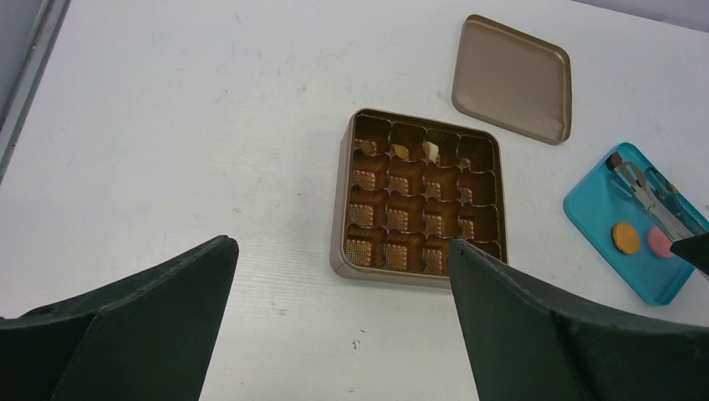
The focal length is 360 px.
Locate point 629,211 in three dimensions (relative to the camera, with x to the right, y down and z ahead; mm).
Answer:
(398, 10, 513)

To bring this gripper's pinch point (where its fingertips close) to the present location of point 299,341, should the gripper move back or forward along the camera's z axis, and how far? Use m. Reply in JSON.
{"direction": "forward", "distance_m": 0.218}

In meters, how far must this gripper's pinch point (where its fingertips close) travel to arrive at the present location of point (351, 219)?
0.26

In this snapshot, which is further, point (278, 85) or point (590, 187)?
point (590, 187)

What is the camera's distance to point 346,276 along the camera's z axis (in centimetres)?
39.0

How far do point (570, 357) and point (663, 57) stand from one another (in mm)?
842

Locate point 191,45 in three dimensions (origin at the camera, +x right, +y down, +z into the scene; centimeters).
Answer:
(-20.2, -20.0, 44.9)

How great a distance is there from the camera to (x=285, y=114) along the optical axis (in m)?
0.45

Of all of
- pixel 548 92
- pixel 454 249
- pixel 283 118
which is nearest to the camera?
pixel 454 249

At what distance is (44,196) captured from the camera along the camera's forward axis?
0.36m

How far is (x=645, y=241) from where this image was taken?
50.2 cm

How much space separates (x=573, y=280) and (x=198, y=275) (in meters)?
0.48

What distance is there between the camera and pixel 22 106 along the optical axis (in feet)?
1.26

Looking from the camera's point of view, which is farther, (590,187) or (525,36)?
(525,36)

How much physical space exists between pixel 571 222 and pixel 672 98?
0.35 meters

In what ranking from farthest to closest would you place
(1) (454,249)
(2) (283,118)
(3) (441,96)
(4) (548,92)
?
1. (4) (548,92)
2. (3) (441,96)
3. (2) (283,118)
4. (1) (454,249)

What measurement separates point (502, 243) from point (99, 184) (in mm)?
433

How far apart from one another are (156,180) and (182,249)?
8.2 centimetres

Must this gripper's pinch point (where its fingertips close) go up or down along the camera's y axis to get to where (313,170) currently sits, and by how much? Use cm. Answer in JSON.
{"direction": "up", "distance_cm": 5.8}

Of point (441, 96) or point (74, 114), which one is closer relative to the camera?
point (74, 114)

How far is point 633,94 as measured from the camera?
1.969ft

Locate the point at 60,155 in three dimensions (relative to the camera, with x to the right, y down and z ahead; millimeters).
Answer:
(-306, -52, 374)

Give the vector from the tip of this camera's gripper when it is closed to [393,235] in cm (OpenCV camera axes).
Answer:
(5.1, 1.7, 26.0)

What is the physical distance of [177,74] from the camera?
43.2 cm

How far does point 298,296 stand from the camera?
1.251 ft

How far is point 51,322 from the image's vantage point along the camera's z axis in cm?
6.1

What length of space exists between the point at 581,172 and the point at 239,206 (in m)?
0.47
